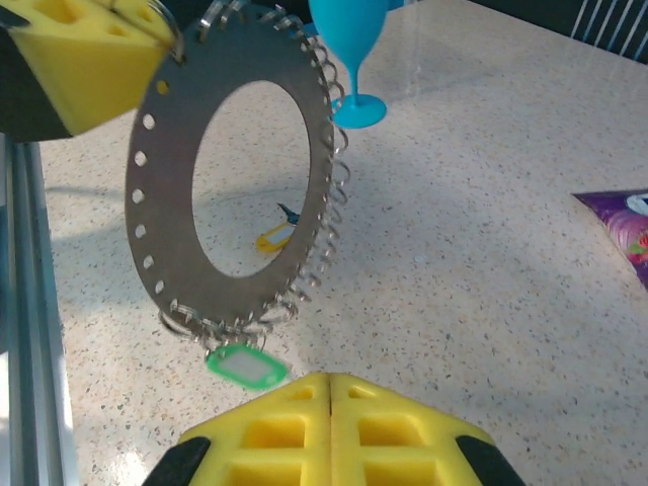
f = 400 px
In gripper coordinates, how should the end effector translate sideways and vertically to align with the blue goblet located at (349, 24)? Shift 2.0 cm right and 9.6 cm up.
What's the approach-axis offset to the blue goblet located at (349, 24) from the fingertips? 36.0 cm along the approach axis.
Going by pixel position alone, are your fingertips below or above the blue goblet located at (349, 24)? The fingertips appear below the blue goblet located at (349, 24) in the picture.
